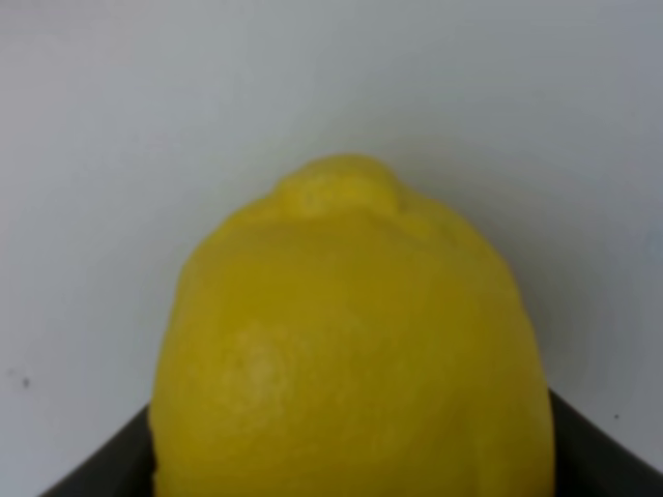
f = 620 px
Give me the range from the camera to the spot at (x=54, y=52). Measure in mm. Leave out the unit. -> 116
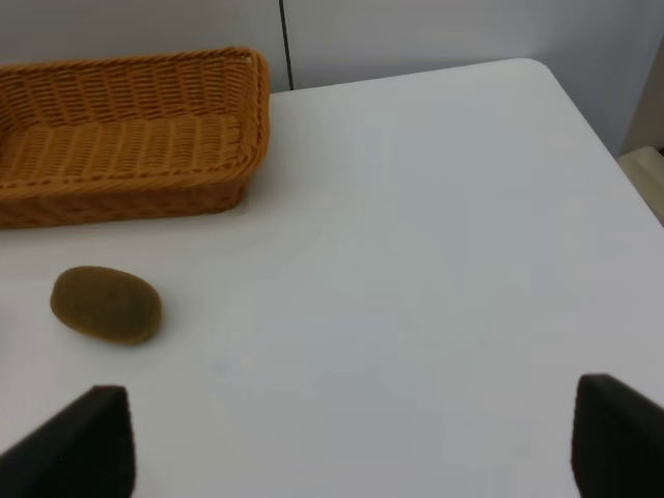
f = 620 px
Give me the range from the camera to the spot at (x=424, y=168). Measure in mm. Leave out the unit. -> 573
